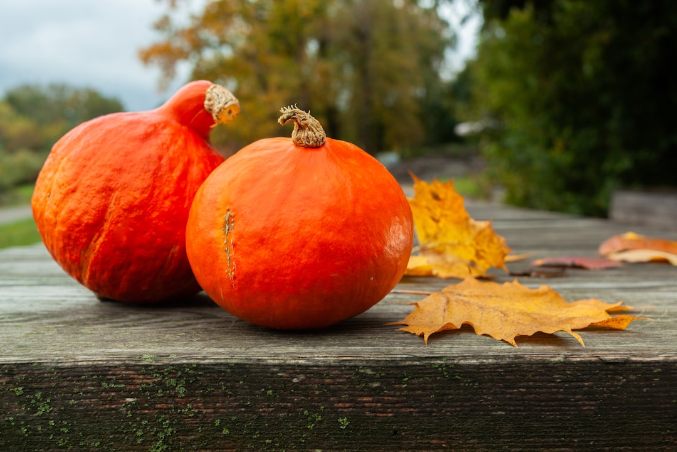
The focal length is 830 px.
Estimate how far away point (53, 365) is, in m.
0.53
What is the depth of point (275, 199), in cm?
57.8
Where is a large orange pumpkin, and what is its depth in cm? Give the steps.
Pixel: (299, 230)
Edge pixels: (188, 244), (412, 218)
Apparent span = sqrt((412 - 188)**2 + (244 - 218)**2) = 226 px
True span ~ 15.9 cm
Distance = focal length * true span / apparent span = 830 * 15.9 / 226 = 58.4 cm
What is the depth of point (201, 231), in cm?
59.3
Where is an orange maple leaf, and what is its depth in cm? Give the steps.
Pixel: (508, 312)
Edge pixels: (394, 322), (637, 318)
Apparent span = sqrt((637 - 394)**2 + (322 - 318)**2) = 243 px
True span ~ 18.3 cm
Distance = focal length * true span / apparent span = 830 * 18.3 / 243 = 62.5 cm
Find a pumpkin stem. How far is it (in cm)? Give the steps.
Pixel: (303, 127)
Edge pixels: (281, 108), (321, 144)
Apparent span = sqrt((321 - 281)**2 + (144 - 108)**2) = 54 px
True span ~ 3.9 cm
Distance = focal length * true span / apparent span = 830 * 3.9 / 54 = 59.9 cm
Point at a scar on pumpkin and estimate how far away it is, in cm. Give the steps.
Pixel: (229, 241)
Edge pixels: (227, 207), (230, 279)
Apparent span = sqrt((230 - 227)**2 + (279 - 207)**2) = 72 px
True span ~ 5.0 cm
Distance = focal length * true span / apparent span = 830 * 5.0 / 72 = 57.6 cm
